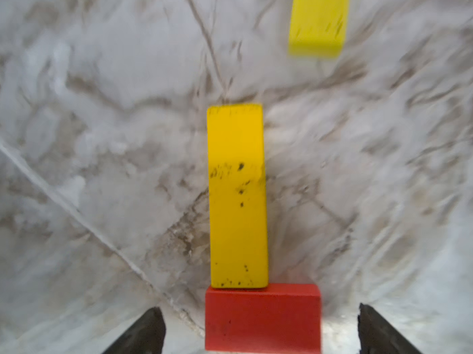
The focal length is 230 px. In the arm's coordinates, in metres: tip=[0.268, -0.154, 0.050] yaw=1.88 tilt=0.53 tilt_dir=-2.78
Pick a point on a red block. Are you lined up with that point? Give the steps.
Red block: pixel (267, 319)
Where the gripper would land: (261, 296)
Offset right in the image ≈ 0.003 m
Offset up in the image ≈ -0.010 m
Image right, in the arm's axes = (cos(yaw), sin(yaw)) = (cos(1.88), sin(1.88)) = (-0.304, 0.953)
Image up, in the arm's axes = (-sin(yaw), cos(yaw)) = (-0.953, -0.304)
Move = offset right × image right + offset up × image up = 0.003 × (-0.304, 0.953) + (-0.010) × (-0.953, -0.304) = (0.009, 0.006) m
Goal = tip + move = (0.268, -0.154) + (0.009, 0.006) = (0.277, -0.148) m
Length of the move = √(0.009² + 0.006²) = 0.011 m
Lined up (within 0.02 m)? 0.011 < 0.02, so yes
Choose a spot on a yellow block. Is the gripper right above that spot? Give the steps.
Yellow block: pixel (236, 137)
Where the gripper would land: (261, 296)
Offset right in the image ≈ -0.014 m
Offset up in the image ≈ 0.079 m
Image right, in the arm's axes = (cos(yaw), sin(yaw)) = (cos(1.88), sin(1.88)) = (-0.304, 0.953)
Image up, in the arm's axes = (-sin(yaw), cos(yaw)) = (-0.953, -0.304)
Move = offset right × image right + offset up × image up = -0.014 × (-0.304, 0.953) + 0.079 × (-0.953, -0.304) = (-0.071, -0.037) m
Goal = tip + move = (0.268, -0.154) + (-0.071, -0.037) = (0.197, -0.191) m
Length of the move = √((-0.071)² + (-0.037)²) = 0.080 m
Lined up (within 0.02 m)? 0.080 ≥ 0.02, so no
